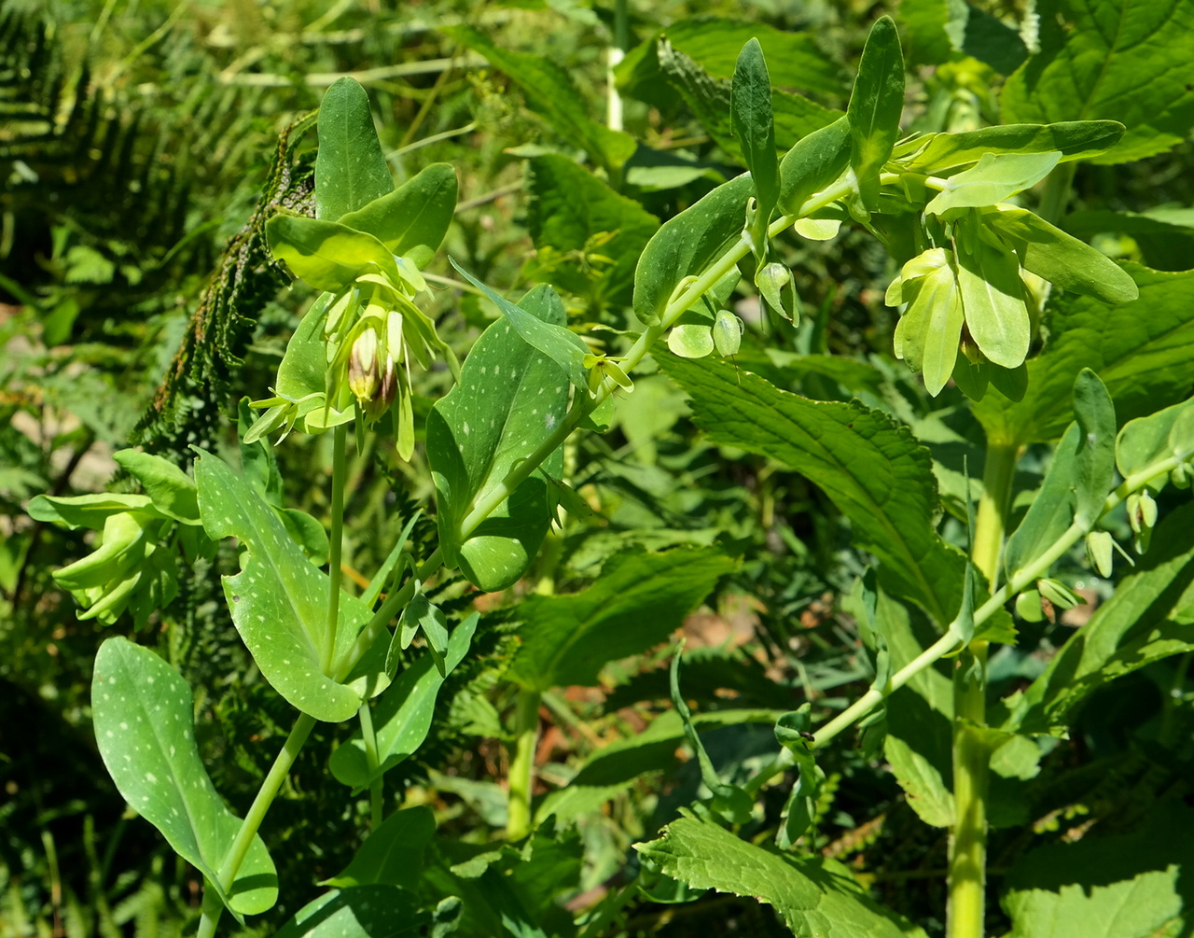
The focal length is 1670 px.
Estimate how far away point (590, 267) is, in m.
0.496
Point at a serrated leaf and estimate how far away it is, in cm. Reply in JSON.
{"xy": [840, 471], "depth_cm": 41.1}
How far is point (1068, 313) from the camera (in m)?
0.419
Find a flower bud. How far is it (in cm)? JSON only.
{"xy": [365, 367], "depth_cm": 30.8}
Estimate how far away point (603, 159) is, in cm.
52.8
